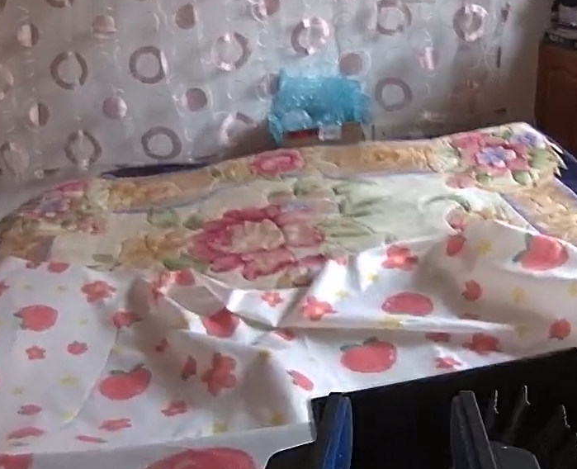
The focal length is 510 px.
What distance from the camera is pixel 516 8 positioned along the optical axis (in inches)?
72.34

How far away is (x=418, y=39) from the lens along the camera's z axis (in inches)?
74.08

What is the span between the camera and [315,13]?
1843mm

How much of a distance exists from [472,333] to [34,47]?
187.9cm

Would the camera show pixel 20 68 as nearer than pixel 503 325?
No

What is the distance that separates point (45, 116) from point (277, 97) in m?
0.953

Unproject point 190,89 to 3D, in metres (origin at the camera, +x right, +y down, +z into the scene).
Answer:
(-0.397, -0.559, 1.904)

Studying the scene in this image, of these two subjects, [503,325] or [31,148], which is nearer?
[503,325]

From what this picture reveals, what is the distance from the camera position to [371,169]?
4.073ft

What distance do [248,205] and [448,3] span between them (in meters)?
1.280

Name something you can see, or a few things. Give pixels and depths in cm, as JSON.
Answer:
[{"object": "fruit-print sheet", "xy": [90, 379], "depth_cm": 68.0}]

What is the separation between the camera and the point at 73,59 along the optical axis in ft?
5.831

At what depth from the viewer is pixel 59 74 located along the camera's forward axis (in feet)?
5.891

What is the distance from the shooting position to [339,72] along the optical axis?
1959 mm

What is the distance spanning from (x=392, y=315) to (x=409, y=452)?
54.2 cm

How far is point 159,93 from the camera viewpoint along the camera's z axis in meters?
1.891

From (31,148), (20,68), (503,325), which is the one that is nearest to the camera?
(503,325)

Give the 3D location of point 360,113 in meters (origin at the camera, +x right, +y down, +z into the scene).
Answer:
(0.263, -0.467, 1.908)
